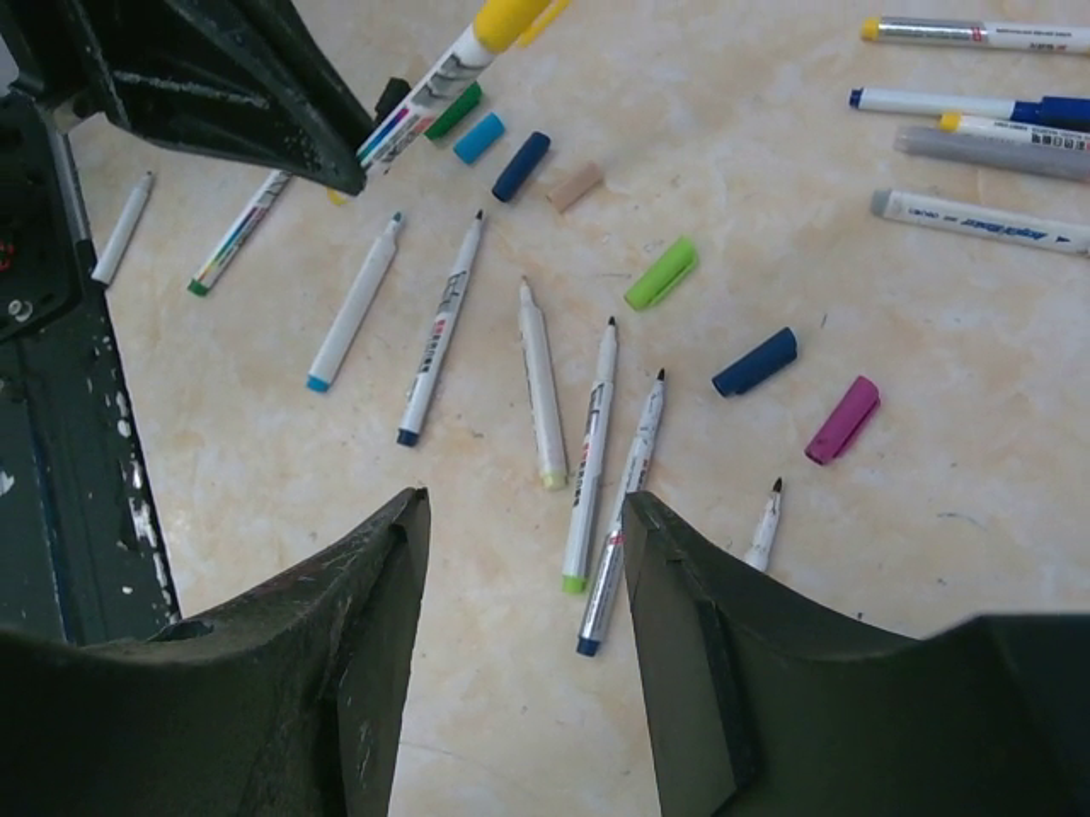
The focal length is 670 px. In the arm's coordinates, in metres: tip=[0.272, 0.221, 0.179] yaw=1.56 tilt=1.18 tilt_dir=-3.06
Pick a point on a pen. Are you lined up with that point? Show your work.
Pen: pixel (610, 565)
Spot straight below the gripper: (610, 561)
Offset right in the image ≈ 0.000 m
Offset up in the image ≈ -0.001 m
Image right, in the arm's axes = (cos(yaw), sin(yaw)) = (cos(1.56), sin(1.56)) = (0.011, 1.000)
Image up, in the arm's axes = (-sin(yaw), cos(yaw)) = (-1.000, 0.011)
Move = offset right * image right + offset up * image up = 0.000 * (0.011, 1.000) + (-0.001) * (-1.000, 0.011) = (0.001, 0.000) m
Goal = tip + move = (0.272, 0.221) + (0.001, 0.000) = (0.273, 0.221) m
Length of the move = sqrt(0.001^2 + 0.000^2) = 0.001 m
Lined up (within 0.02 m)? 0.001 < 0.02, so yes
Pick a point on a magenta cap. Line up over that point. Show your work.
Magenta cap: pixel (860, 400)
Spot straight below the gripper: (610, 561)
Offset right in the image ≈ 0.112 m
Offset up in the image ≈ 0.066 m
Image right, in the arm's axes = (cos(yaw), sin(yaw)) = (cos(1.56), sin(1.56)) = (0.011, 1.000)
Image up, in the arm's axes = (-sin(yaw), cos(yaw)) = (-1.000, 0.011)
Move = offset right * image right + offset up * image up = 0.112 * (0.011, 1.000) + 0.066 * (-1.000, 0.011) = (-0.065, 0.113) m
Goal = tip + move = (0.272, 0.221) + (-0.065, 0.113) = (0.207, 0.334) m
Length of the move = sqrt((-0.065)^2 + 0.113^2) = 0.130 m
Lined up before moving (within 0.02 m)? 0.130 >= 0.02, so no
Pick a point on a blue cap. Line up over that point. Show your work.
Blue cap: pixel (777, 349)
Spot straight below the gripper: (610, 561)
Offset right in the image ≈ 0.080 m
Offset up in the image ≈ 0.093 m
Image right, in the arm's axes = (cos(yaw), sin(yaw)) = (cos(1.56), sin(1.56)) = (0.011, 1.000)
Image up, in the arm's axes = (-sin(yaw), cos(yaw)) = (-1.000, 0.011)
Move = offset right * image right + offset up * image up = 0.080 * (0.011, 1.000) + 0.093 * (-1.000, 0.011) = (-0.092, 0.081) m
Goal = tip + move = (0.272, 0.221) + (-0.092, 0.081) = (0.180, 0.302) m
Length of the move = sqrt((-0.092)^2 + 0.081^2) = 0.123 m
Lined up before moving (within 0.02 m)? 0.123 >= 0.02, so no
